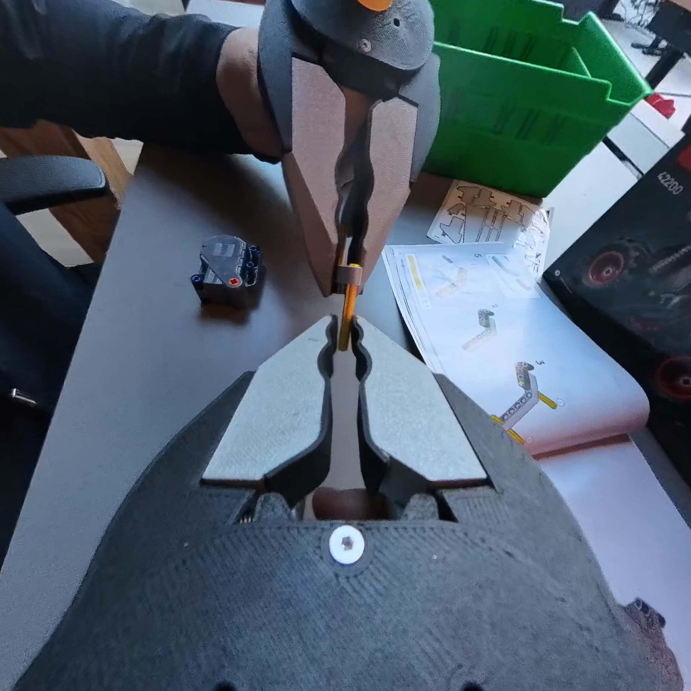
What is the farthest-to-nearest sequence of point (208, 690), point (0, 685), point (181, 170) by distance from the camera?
point (181, 170) > point (0, 685) > point (208, 690)

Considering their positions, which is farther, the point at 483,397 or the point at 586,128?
the point at 586,128

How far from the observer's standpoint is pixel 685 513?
177mm

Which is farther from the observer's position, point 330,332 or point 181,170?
point 181,170

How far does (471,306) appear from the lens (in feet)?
0.766

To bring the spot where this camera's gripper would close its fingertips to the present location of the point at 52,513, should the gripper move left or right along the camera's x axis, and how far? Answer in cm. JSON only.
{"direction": "left", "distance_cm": 14.4}

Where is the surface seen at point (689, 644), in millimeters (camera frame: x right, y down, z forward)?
(172, 150, 145)

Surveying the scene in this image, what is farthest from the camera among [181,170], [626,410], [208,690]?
[181,170]

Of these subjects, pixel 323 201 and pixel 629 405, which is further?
pixel 629 405

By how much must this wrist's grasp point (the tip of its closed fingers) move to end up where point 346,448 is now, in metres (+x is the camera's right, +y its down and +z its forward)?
(0.001, 0.075, 0.021)

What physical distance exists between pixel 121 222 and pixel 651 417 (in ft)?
1.386

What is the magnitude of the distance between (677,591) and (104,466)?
31.4cm

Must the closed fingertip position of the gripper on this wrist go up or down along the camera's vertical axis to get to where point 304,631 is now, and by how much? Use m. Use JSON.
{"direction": "down", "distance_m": 0.054}

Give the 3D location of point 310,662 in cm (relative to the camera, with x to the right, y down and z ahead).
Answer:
(-0.5, 4.2, 3.8)

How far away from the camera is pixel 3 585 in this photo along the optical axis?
12.8 centimetres

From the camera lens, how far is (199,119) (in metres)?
0.253

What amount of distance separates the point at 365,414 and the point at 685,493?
245 mm

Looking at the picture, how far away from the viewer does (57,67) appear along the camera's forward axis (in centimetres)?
22.9

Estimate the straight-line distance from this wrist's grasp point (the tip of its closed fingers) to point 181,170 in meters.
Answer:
0.253

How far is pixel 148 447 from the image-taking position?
0.162 metres

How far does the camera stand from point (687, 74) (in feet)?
9.401

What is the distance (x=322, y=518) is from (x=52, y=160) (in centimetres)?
53.5

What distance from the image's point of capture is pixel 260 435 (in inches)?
2.91

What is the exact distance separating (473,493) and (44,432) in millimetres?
288

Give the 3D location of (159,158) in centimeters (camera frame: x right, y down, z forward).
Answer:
(-18.0, -18.2, 28.1)

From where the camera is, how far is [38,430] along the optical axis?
20.7 cm

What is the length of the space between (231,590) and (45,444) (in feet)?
0.601
